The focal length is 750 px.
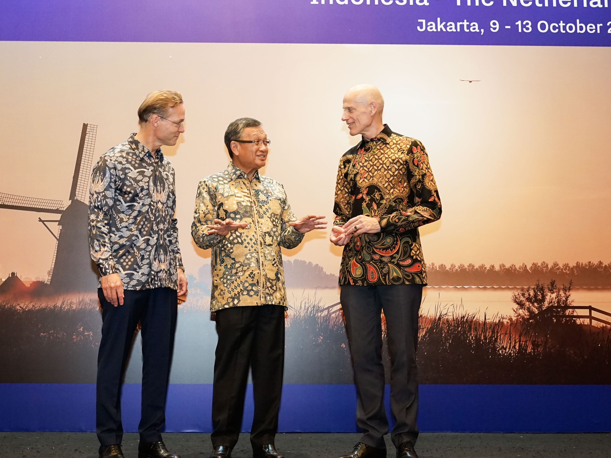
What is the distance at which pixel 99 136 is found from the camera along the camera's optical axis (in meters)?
4.06

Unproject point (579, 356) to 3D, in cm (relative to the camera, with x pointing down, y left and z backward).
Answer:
(69, -147, -426)

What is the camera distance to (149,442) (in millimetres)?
3230

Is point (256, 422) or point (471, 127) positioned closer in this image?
point (256, 422)

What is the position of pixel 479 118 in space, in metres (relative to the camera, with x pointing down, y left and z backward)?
(-0.63, -0.98, -4.32)

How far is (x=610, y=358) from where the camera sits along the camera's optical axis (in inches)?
168

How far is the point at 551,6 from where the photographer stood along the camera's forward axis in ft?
14.4

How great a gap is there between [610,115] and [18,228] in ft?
11.0

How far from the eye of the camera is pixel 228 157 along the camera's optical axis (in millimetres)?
4131

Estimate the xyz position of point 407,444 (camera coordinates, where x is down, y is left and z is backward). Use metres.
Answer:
(0.89, -0.42, -3.22)

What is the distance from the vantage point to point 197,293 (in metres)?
4.07

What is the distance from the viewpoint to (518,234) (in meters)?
4.30

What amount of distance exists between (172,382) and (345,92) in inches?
72.9

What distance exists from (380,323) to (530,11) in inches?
85.1

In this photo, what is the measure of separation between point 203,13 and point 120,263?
1.73 metres

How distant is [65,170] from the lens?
4038 millimetres

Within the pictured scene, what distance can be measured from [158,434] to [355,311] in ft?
3.28

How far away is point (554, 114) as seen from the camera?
4.35 metres

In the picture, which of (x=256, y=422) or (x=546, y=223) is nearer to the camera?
(x=256, y=422)

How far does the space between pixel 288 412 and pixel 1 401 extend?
153 cm
